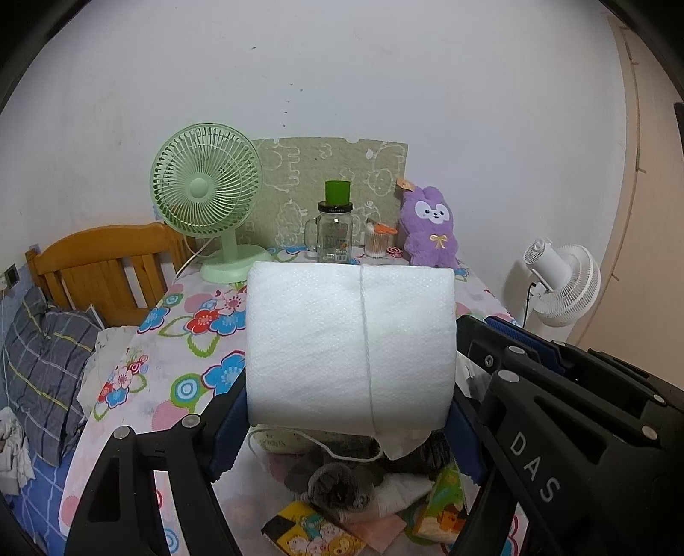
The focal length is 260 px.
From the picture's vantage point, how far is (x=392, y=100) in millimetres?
496

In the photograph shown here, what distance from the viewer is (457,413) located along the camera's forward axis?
0.079m

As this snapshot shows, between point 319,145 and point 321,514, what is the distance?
66.9 centimetres

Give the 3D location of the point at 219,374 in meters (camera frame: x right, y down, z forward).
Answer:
(-0.167, 0.101, 0.313)

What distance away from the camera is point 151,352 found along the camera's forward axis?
0.327 m

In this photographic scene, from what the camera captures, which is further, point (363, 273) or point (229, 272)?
point (229, 272)

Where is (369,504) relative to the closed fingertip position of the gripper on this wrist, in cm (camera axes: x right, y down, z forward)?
(2.1, 13.5, 3.8)

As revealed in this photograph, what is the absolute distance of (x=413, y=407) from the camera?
0.086 metres

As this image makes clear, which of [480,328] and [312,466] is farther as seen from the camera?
[312,466]

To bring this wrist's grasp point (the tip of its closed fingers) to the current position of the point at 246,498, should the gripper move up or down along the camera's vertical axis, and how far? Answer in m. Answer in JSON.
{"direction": "down", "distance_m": 0.154}

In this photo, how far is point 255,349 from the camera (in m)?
0.093

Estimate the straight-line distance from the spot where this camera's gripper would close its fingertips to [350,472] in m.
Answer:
0.120

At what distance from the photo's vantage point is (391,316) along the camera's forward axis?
9.3 cm

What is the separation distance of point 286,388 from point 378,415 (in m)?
0.034

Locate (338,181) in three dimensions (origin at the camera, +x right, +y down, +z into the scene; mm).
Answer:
(-13, -236, 495)

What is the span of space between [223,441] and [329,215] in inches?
19.41

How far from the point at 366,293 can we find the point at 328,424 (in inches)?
2.00

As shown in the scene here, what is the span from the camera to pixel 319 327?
3.64 inches

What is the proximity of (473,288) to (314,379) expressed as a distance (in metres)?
0.530

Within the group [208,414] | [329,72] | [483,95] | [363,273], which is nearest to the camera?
[208,414]

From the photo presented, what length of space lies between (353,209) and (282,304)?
60.1cm

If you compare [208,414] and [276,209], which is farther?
[276,209]

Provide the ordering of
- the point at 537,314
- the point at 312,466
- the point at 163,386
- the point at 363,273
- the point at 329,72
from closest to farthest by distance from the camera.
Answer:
1. the point at 363,273
2. the point at 312,466
3. the point at 163,386
4. the point at 329,72
5. the point at 537,314

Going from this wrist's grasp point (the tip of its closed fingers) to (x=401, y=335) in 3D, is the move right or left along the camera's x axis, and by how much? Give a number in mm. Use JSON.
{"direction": "right", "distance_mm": 20}

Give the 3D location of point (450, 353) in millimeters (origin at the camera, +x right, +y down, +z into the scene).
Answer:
(38, 20, 89)

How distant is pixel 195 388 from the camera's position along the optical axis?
28.8 cm

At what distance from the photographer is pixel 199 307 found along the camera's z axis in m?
0.436
